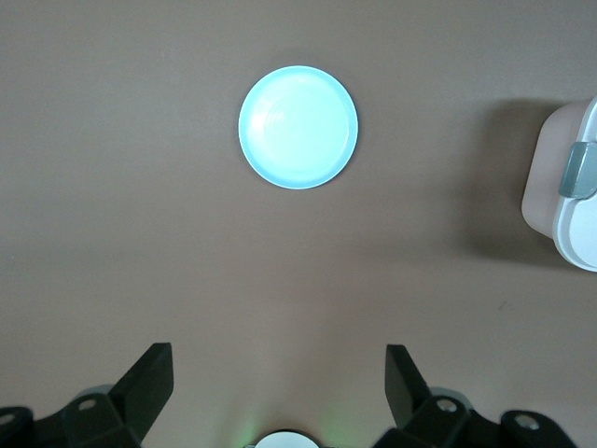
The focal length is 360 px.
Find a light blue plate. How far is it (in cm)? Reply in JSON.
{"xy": [297, 120], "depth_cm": 56.5}
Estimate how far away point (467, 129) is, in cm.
55.9
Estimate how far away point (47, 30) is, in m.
0.567
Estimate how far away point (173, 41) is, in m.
0.558
